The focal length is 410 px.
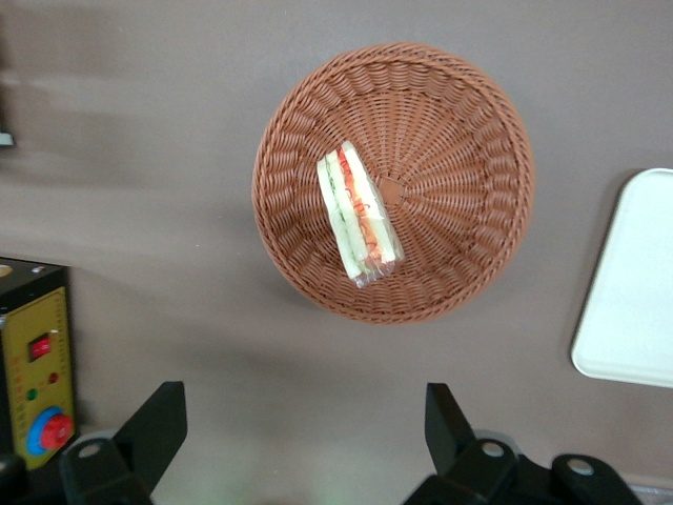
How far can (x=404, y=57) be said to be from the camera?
1.275ft

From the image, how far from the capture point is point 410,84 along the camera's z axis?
431mm

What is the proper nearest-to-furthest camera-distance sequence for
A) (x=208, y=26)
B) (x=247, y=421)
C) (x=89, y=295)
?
(x=208, y=26)
(x=89, y=295)
(x=247, y=421)

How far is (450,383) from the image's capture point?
548 mm

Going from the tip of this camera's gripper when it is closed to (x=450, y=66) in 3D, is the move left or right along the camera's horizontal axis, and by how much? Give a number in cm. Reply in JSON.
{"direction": "right", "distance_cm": 11.9}

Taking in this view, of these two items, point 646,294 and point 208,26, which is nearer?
point 208,26

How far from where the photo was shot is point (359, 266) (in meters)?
0.380

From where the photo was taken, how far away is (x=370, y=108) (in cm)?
44.5

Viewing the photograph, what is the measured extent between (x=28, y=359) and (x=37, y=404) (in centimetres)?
6.7

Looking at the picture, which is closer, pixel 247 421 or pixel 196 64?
pixel 196 64

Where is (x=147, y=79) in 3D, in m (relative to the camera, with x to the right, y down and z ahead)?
(-0.218, -0.203, 0.462)

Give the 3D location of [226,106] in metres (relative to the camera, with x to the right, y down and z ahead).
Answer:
(-0.129, -0.173, 0.465)

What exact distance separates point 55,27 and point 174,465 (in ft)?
1.947

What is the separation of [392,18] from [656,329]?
49.2 cm

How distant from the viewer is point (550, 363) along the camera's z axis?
531mm

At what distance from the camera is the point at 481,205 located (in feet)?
1.527

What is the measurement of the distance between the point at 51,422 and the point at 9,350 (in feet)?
0.427

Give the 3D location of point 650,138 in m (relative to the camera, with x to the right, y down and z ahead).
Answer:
(0.345, -0.133, 0.450)

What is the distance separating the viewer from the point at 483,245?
0.461m

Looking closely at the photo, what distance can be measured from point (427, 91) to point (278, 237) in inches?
8.89

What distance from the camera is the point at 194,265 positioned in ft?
1.710

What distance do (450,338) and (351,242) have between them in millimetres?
228

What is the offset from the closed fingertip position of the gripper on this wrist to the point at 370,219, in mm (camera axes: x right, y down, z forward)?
(42, -89, 225)

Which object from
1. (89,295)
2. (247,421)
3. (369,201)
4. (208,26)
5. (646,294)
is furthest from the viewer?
(247,421)

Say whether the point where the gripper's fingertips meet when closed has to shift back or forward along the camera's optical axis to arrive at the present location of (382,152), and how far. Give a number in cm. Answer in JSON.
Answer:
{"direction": "forward", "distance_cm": 29.1}

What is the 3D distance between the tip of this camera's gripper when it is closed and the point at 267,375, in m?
0.419

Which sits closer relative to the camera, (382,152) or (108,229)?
(382,152)
